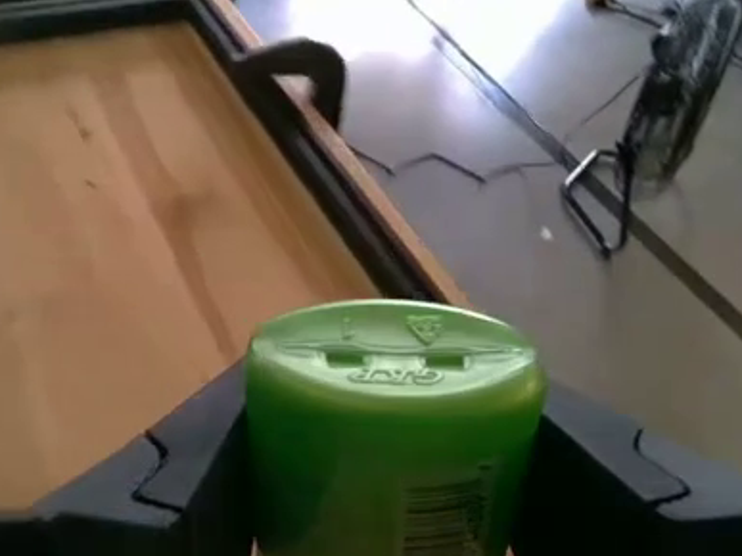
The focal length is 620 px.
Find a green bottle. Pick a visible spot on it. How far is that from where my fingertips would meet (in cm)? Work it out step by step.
Where the fingertips would meet: at (382, 372), depth ≈ 10.9 cm
Green bottle: at (395, 390), depth ≈ 6.9 cm
Ahead = object depth − fingertip depth = 6.9 − 10.9 = -4.0 cm
Right of the fingertips ≈ -0.2 cm
Down from the fingertips ≈ -0.5 cm
Total distance = √(ahead² + right² + down²) = √((-4.0)² + (-0.2)² + (-0.5)²) = 4.0 cm
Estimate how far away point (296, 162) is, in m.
0.399
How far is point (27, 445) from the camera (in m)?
0.264
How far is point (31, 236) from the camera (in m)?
0.336
